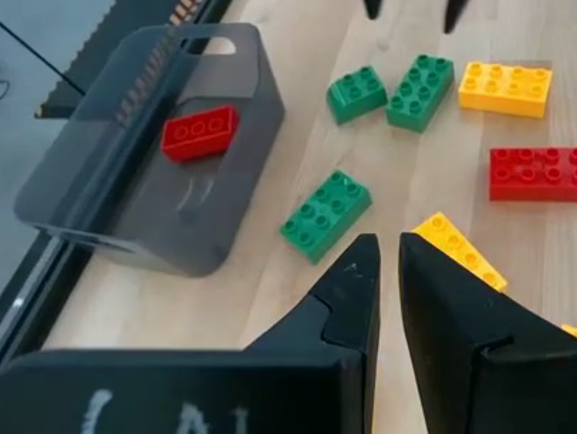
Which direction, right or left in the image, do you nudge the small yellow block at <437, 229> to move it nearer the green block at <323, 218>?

Left.

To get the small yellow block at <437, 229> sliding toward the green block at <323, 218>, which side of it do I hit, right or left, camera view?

Right.

